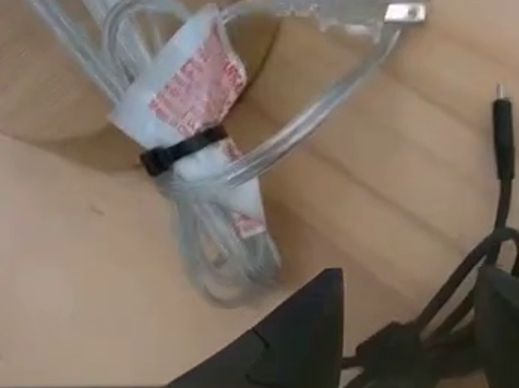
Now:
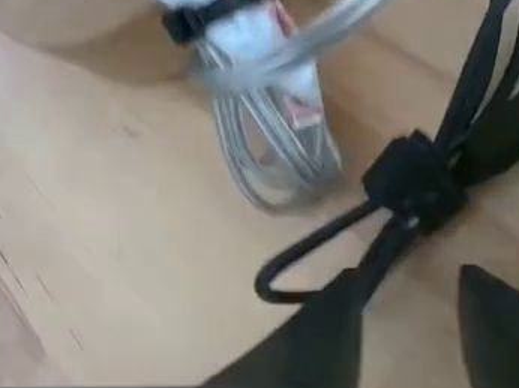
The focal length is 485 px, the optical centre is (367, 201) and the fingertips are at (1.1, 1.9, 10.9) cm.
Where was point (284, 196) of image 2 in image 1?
[231, 293]
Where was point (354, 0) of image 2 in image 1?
[285, 135]
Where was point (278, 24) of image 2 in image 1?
[229, 156]
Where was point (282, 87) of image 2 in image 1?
[232, 206]
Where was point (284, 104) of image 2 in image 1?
[233, 218]
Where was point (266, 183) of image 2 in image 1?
[216, 281]
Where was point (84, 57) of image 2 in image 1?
[58, 148]
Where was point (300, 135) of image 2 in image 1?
[246, 242]
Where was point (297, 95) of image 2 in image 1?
[244, 211]
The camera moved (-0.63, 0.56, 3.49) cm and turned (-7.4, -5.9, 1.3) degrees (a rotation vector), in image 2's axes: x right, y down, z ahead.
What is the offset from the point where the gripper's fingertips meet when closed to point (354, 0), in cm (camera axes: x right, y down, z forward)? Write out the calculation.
Match in image 1: (285, 135)
Lens distortion: small
With the camera's turn undone = (285, 135) rotated by (7.4, 5.9, -1.3) degrees = (332, 72)
Disparity in y = 72 − 0 = 72 px
Pixels from centre = 72 − 201 = -129 px
Depth = (focal length × move down − pixels from centre × move ahead) / disparity = (485 × 0.56 − (-129) × 3.49) / 72 = (271.6 − (-450.21)) / 72 = 721.81 / 72 = 10.0 cm
Right of the camera = (x − centre x) × depth / focal length = (354 − 367) × 10.0 / 485 = -0.3 cm
Down from the camera = (y − centre y) × depth / focal length = (0 − 201) × 10.0 / 485 = -4.1 cm
From the fingertips = (right, down, depth) − fingertips = (-0.3, -4.1, 10.0) − (1.1, 1.9, 10.9) = (-1.4, -6.0, -0.9) cm
Would the fingertips close on that exact spot? no
